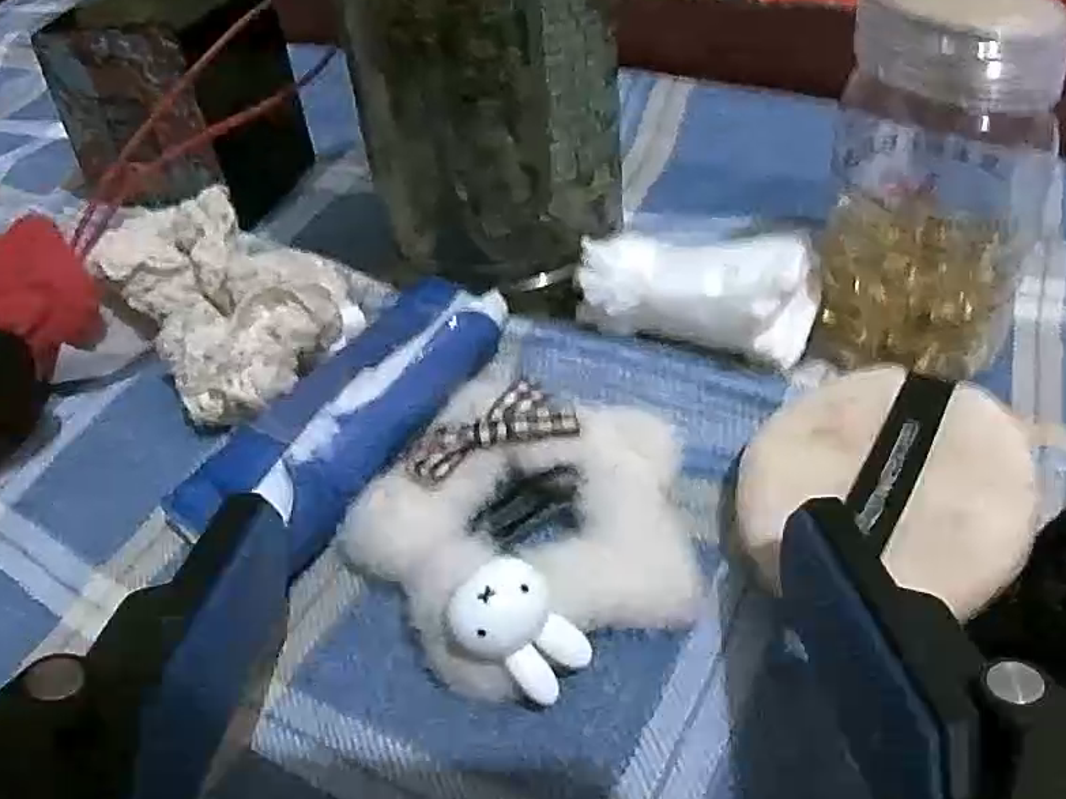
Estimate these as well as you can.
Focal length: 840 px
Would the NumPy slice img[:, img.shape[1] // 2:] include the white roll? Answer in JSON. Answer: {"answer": "yes"}
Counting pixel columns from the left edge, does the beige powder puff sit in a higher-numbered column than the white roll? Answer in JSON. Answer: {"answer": "yes"}
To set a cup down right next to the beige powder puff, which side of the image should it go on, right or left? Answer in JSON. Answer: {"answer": "right"}
